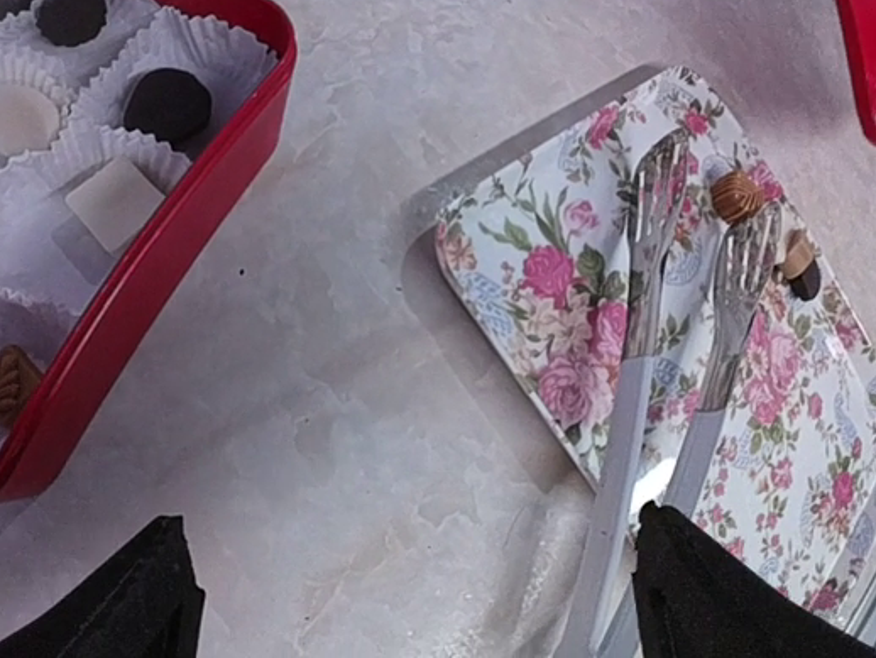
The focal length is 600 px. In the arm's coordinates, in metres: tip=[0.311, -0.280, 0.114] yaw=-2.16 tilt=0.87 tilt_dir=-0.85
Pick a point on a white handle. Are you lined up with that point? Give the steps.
White handle: at (611, 509)
Spot straight below the gripper: (320, 513)
Error right in the image ~ 0.097 m
Error up in the image ~ -0.003 m
Image right, in the arm's axes = (cos(yaw), sin(yaw)) = (cos(-2.16), sin(-2.16)) = (-0.556, -0.831)
Image up, in the arm's axes = (-sin(yaw), cos(yaw)) = (0.831, -0.556)
Move = error right * image right + error up * image up = 0.097 * (-0.556, -0.831) + (-0.003) * (0.831, -0.556) = (-0.056, -0.079) m
Goal = tip + move = (0.311, -0.280) + (-0.056, -0.079) = (0.255, -0.359) m
Length of the move = sqrt((-0.056)**2 + (-0.079)**2) = 0.097 m
Lined up (within 0.02 m)? 0.097 >= 0.02, so no
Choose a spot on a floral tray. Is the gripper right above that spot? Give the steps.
Floral tray: at (531, 247)
Spot straight below the gripper: (320, 513)
Error right in the image ~ 0.086 m
Error up in the image ~ 0.104 m
Image right, in the arm's axes = (cos(yaw), sin(yaw)) = (cos(-2.16), sin(-2.16)) = (-0.556, -0.831)
Image up, in the arm's axes = (-sin(yaw), cos(yaw)) = (0.831, -0.556)
Move = error right * image right + error up * image up = 0.086 * (-0.556, -0.831) + 0.104 * (0.831, -0.556) = (0.039, -0.129) m
Goal = tip + move = (0.311, -0.280) + (0.039, -0.129) = (0.350, -0.409) m
Length of the move = sqrt(0.039**2 + (-0.129)**2) = 0.135 m
Lined up (within 0.02 m)? 0.135 >= 0.02, so no
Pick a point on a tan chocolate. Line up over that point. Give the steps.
Tan chocolate: at (9, 379)
Spot straight below the gripper: (320, 513)
Error right in the image ~ -0.105 m
Error up in the image ~ 0.035 m
Image right, in the arm's axes = (cos(yaw), sin(yaw)) = (cos(-2.16), sin(-2.16)) = (-0.556, -0.831)
Image up, in the arm's axes = (-sin(yaw), cos(yaw)) = (0.831, -0.556)
Move = error right * image right + error up * image up = -0.105 * (-0.556, -0.831) + 0.035 * (0.831, -0.556) = (0.087, 0.068) m
Goal = tip + move = (0.311, -0.280) + (0.087, 0.068) = (0.398, -0.212) m
Length of the move = sqrt(0.087**2 + 0.068**2) = 0.110 m
Lined up before moving (within 0.02 m)? 0.110 >= 0.02, so no
